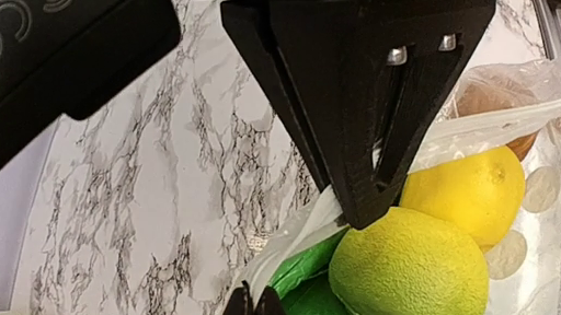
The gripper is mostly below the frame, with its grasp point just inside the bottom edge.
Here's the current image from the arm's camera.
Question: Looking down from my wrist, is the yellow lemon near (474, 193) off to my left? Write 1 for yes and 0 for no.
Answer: 0

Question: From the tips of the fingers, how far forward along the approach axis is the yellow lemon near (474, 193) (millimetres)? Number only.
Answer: 55

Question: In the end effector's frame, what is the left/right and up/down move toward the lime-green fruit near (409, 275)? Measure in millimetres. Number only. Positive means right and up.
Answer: (59, -21)

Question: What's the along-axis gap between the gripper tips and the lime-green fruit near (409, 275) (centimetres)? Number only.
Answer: 2.3

